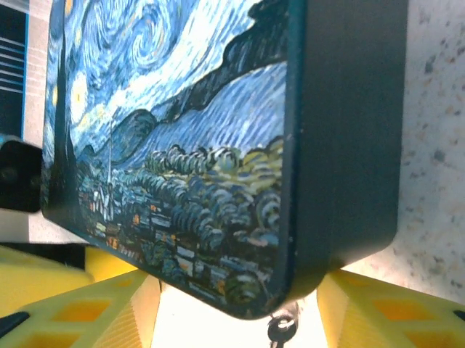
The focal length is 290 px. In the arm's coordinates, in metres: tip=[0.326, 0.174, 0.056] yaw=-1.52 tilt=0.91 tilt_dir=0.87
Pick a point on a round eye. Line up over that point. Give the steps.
Round eye: at (282, 330)
Spot straight below the gripper: (237, 282)
Gap right in the picture ≈ -0.016 m, after correcting for the viewing angle (in raw pixels, the point is right of the landing spot)
Gap up in the picture ≈ -0.033 m
Picture right, in the arm's axes = (cos(yaw), sin(yaw)) = (cos(-1.52), sin(-1.52)) = (0.051, -0.999)
Picture up, in the arm's axes = (-sin(yaw), cos(yaw)) = (0.999, 0.051)
Move = gap right × picture right + gap up × picture up = -0.016 × (0.051, -0.999) + (-0.033) × (0.999, 0.051) = (-0.034, 0.014) m
Goal = tip + move = (0.326, 0.174) + (-0.034, 0.014) = (0.292, 0.188) m
Distance to move = √((-0.034)² + 0.014²) = 0.037 m
Already lined up (within 0.02 m)? 0.037 ≥ 0.02, so no
